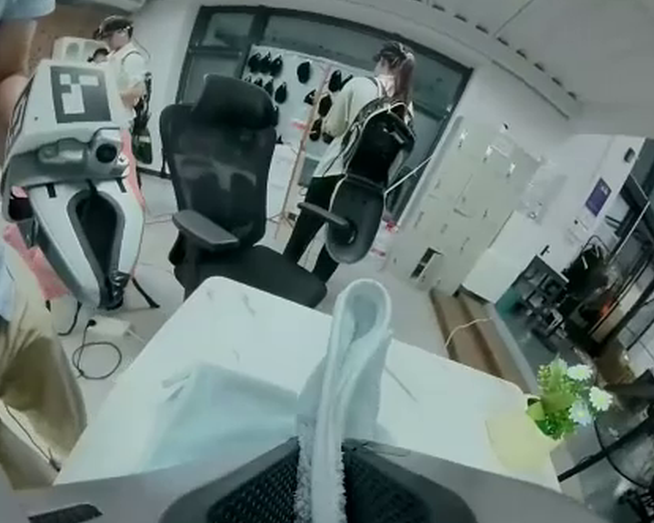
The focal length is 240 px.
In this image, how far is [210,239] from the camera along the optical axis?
531 millimetres

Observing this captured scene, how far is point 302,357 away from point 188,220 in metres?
0.51

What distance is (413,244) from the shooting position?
2.54 metres

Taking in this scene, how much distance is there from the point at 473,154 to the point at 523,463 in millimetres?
2543

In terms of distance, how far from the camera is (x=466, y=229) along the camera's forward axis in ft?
7.74

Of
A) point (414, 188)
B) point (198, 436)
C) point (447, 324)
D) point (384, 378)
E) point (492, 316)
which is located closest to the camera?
point (198, 436)

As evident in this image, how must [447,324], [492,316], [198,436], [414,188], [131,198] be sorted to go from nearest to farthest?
[198,436] → [131,198] → [447,324] → [492,316] → [414,188]

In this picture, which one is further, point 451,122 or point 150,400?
point 451,122

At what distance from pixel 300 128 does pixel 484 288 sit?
8.716 feet

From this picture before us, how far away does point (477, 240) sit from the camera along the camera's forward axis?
236.8 centimetres

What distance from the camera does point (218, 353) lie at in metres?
0.25

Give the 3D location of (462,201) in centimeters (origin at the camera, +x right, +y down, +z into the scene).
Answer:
(133.3, -64.8, 227.0)

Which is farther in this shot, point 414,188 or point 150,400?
point 414,188

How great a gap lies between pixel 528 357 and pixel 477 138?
2086 millimetres

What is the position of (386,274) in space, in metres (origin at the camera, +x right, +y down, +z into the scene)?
(0.659, 0.128, 2.640)

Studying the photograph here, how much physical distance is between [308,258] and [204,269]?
150.3 centimetres

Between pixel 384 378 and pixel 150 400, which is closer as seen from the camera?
pixel 150 400

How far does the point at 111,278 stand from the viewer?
0.14 metres

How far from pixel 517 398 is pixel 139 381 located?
65.9 centimetres

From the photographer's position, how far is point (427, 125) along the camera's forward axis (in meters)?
2.71

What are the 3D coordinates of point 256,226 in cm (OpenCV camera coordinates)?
(-33.3, -17.3, 114.2)

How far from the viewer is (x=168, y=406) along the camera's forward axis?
0.17 meters

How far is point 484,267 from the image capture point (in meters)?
2.41
